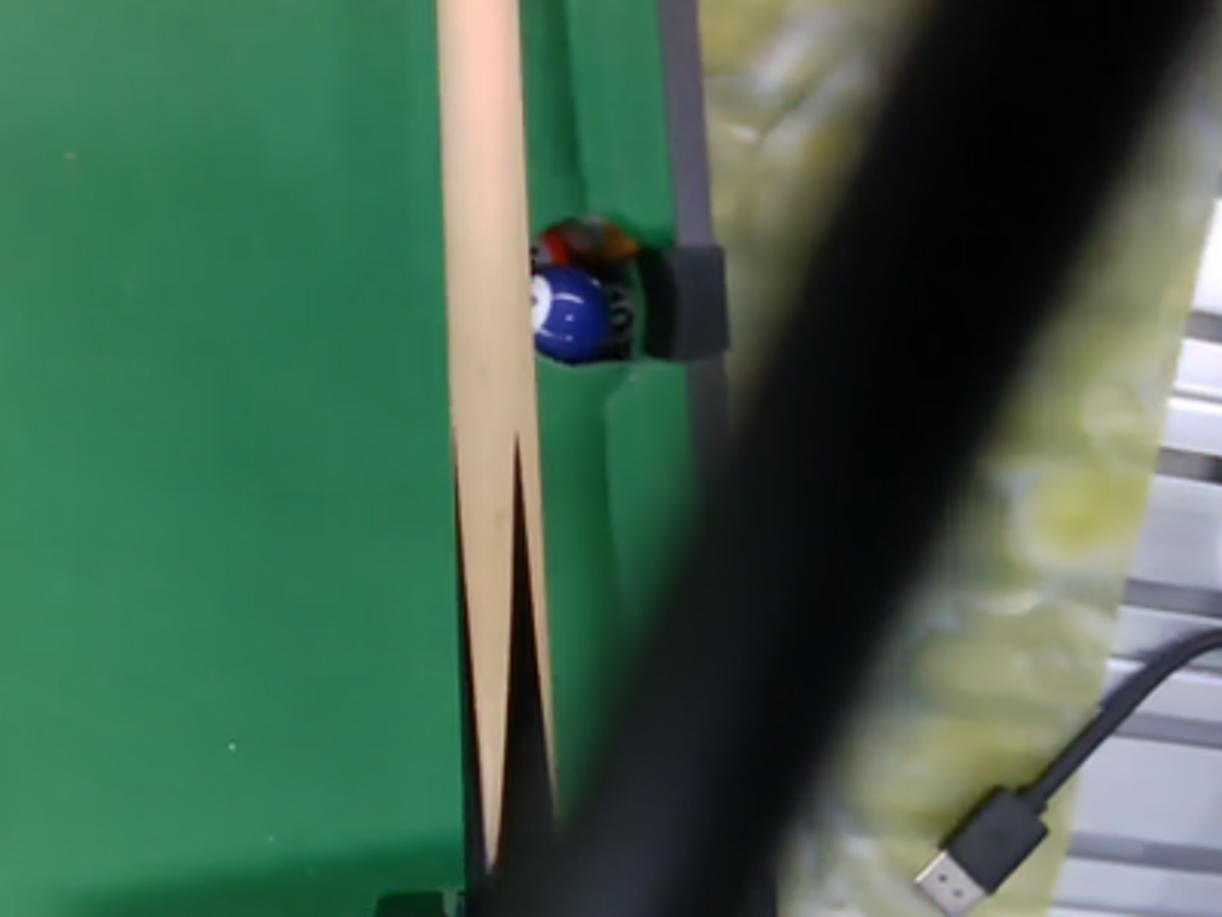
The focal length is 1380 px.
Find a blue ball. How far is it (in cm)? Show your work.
Position in the image: (566, 298)
Edges: (572, 270), (572, 362)
Apparent span = 362 - 270 = 92 px
Physical span ~ 2.2 cm
Depth = focal length * physical span / apparent span = 1380 * 2.2 / 92 = 33.0 cm
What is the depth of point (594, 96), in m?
0.305
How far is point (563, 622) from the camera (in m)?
0.332
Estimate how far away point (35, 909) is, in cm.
34.0
